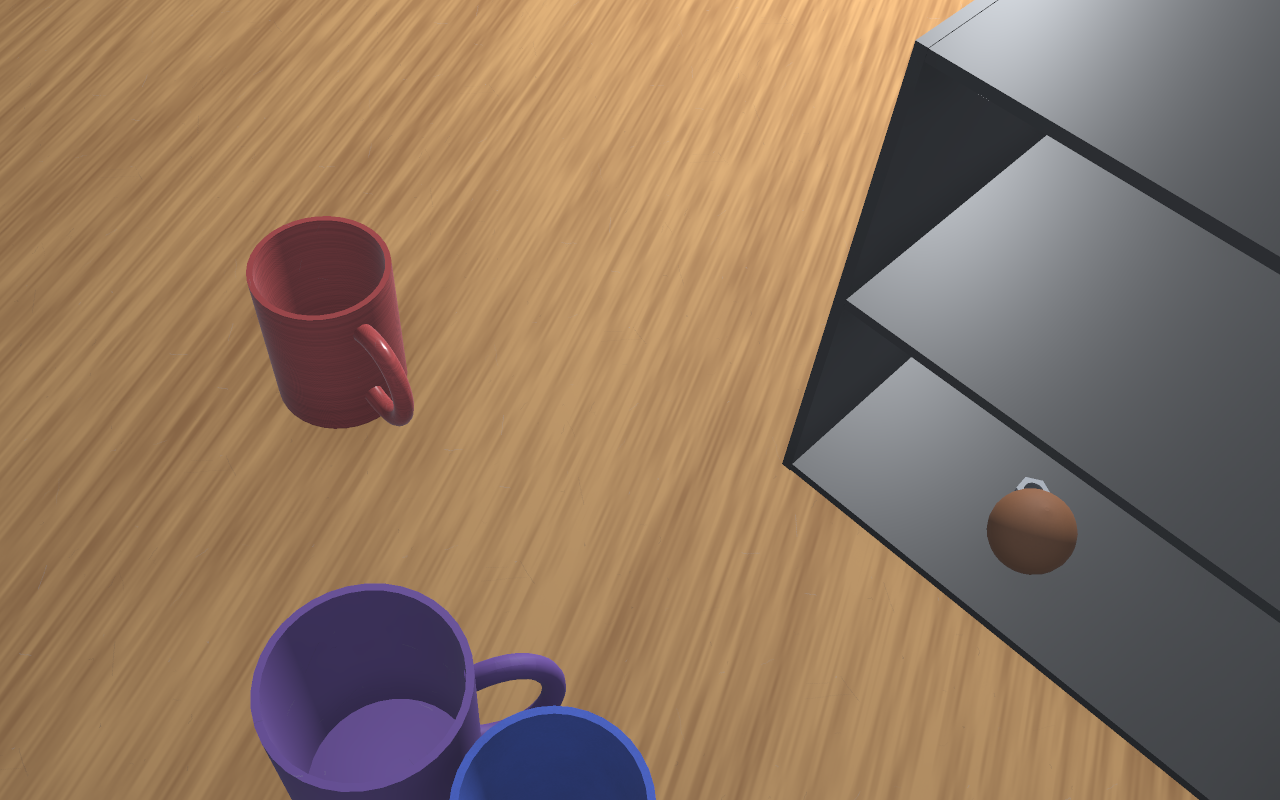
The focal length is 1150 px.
the ball at [1032, 531] depth from viewpoint: 55.2 centimeters.
d(the ball at [1032, 531], the spot at pixel [325, 207]): 45.0 centimeters.
nearer of the spot at pixel [188, 135] and the spot at pixel [833, 392]: The spot at pixel [833, 392].
